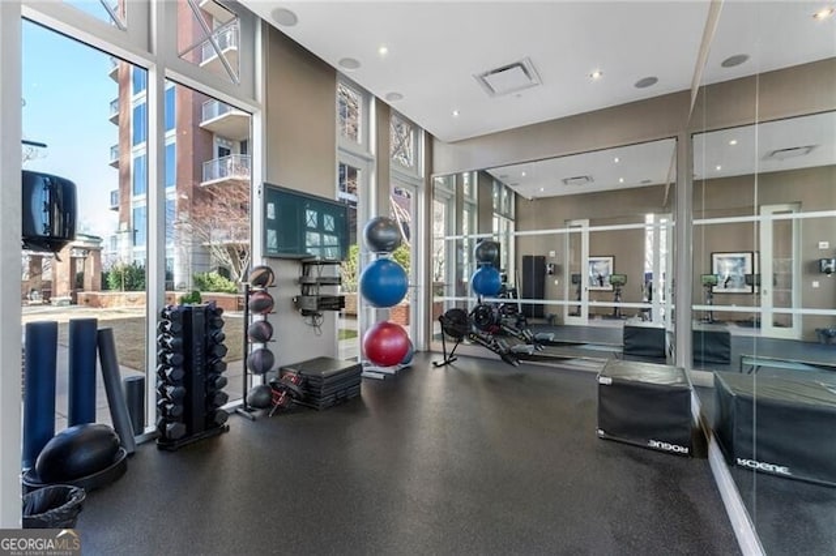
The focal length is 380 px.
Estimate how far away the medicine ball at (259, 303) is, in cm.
402.7
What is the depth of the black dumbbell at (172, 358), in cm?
335.5
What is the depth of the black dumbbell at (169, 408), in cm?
332.8
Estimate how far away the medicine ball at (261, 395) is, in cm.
414.8
